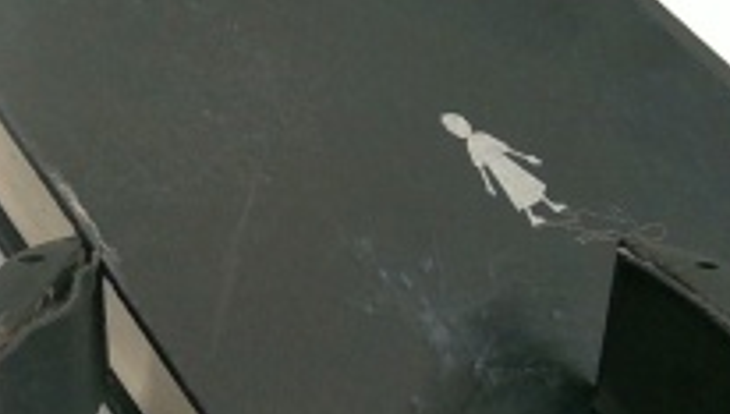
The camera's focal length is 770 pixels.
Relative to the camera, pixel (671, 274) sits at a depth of 8.2 cm.
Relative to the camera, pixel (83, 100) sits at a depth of 9.1 cm.
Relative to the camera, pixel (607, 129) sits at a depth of 13.2 cm.
